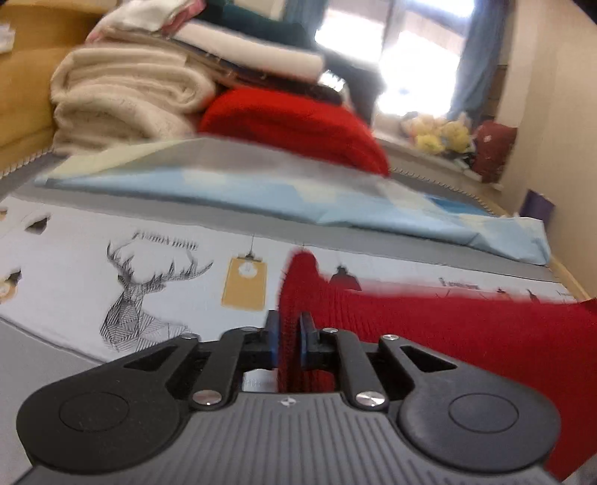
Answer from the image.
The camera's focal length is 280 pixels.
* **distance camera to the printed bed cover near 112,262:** 0.379 metres
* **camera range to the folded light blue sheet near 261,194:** 0.654 metres
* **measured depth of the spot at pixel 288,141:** 0.696 metres
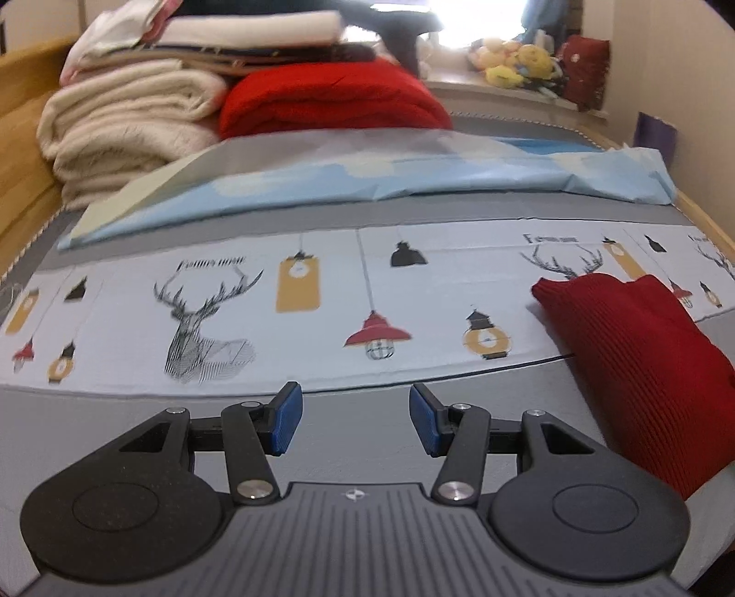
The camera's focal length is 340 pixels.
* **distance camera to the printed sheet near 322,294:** 0.469 metres
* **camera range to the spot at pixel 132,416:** 0.328 metres
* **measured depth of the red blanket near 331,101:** 0.662 metres
